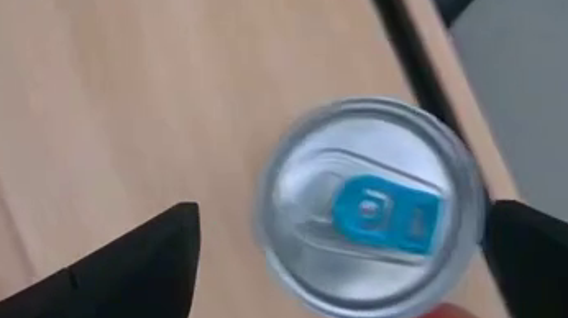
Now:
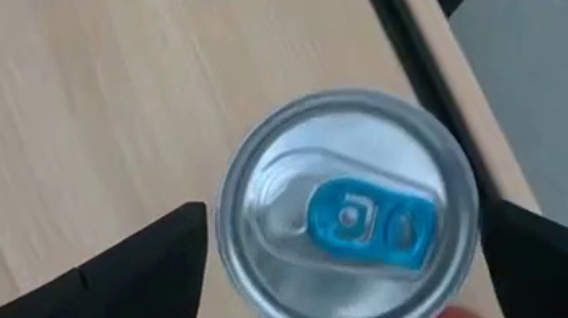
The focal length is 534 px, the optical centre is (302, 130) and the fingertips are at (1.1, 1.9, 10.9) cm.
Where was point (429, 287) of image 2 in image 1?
[435, 272]
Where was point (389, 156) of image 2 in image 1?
[404, 157]
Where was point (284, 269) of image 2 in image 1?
[310, 253]
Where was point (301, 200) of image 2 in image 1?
[325, 193]
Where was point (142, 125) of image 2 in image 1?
[158, 122]
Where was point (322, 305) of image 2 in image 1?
[342, 285]
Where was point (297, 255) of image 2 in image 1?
[321, 240]
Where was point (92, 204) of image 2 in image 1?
[109, 195]
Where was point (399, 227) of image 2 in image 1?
[412, 218]
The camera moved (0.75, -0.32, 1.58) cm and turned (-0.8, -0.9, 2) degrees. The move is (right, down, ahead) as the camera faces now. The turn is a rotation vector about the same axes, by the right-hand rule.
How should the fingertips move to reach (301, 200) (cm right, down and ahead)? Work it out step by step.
Same point in image 1: (325, 193)
Lens distortion: small
Without the rotation = (325, 193) rotated by (0.8, 0.9, -2) degrees = (335, 185)
Shift in x = 335 − 301 = 34 px
Pixels from centre = 335 − 302 = 33 px
Depth = (focal length × move right − pixels from centre × move ahead) / shift = (534 × 0.75 − 33 × 1.58) / 34 = (400.5 − 52.14) / 34 = 348.36 / 34 = 10.2 cm
Right of the camera = (x − centre x) × depth / focal length = (301 − 302) × 10.2 / 534 = 0.0 cm
Down from the camera = (y − centre y) × depth / focal length = (200 − 130) × 10.2 / 534 = 1.3 cm
Offset = (right, down, depth) − fingertips = (0.0, 1.3, 10.2) − (1.1, 1.9, 10.9) = (-1.1, -0.6, -0.7) cm
Between the fingers? yes
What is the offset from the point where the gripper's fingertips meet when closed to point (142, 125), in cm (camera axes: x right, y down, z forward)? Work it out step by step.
Same point in image 1: (158, 122)
Lens distortion: small
Without the rotation = (158, 122) rotated by (0.8, 0.9, -2) degrees = (167, 119)
Shift in x = 167 − 142 = 25 px
Pixels from centre = 167 − 302 = -135 px
Depth = (focal length × move right − pixels from centre × move ahead) / shift = (534 × 0.75 − (-135) × 1.58) / 25 = (400.5 − (-213.3)) / 25 = 613.8 / 25 = 24.6 cm
Right of the camera = (x − centre x) × depth / focal length = (142 − 302) × 24.6 / 534 = -7.4 cm
Down from the camera = (y − centre y) × depth / focal length = (125 − 130) × 24.6 / 534 = -0.2 cm
Offset = (right, down, depth) − fingertips = (-7.4, -0.2, 24.6) − (1.1, 1.9, 10.9) = (-8.5, -2.1, 13.7) cm
Between the fingers? no
